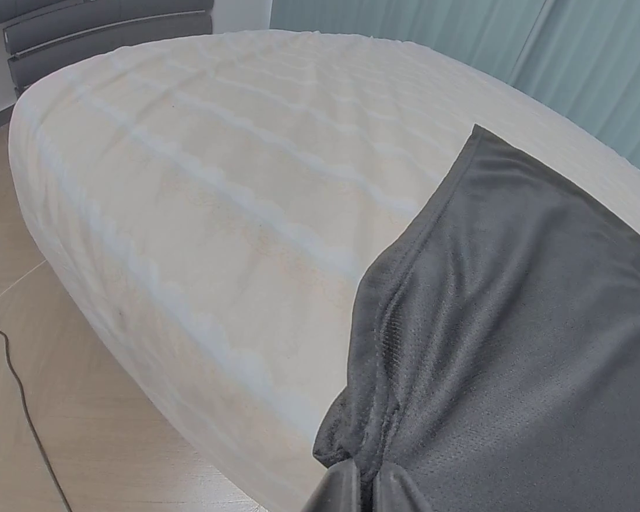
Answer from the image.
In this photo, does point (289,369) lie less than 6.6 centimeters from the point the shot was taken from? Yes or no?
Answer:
no
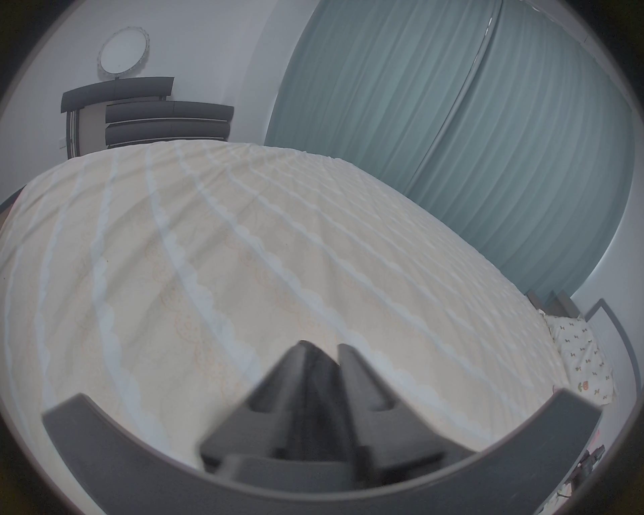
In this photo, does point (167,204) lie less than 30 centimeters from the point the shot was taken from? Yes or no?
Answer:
yes
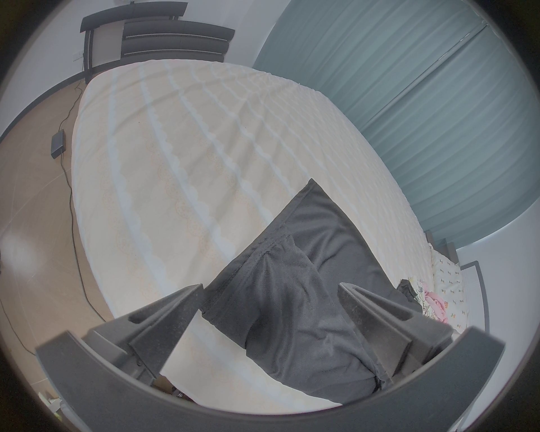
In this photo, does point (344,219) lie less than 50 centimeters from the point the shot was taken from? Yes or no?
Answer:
yes
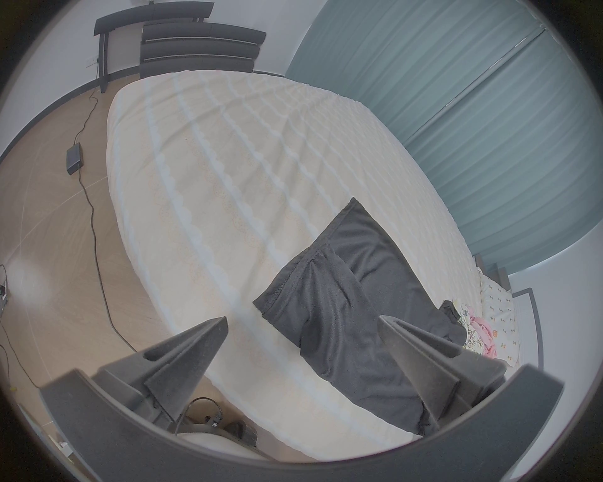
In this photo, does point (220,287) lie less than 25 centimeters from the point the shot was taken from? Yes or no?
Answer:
yes
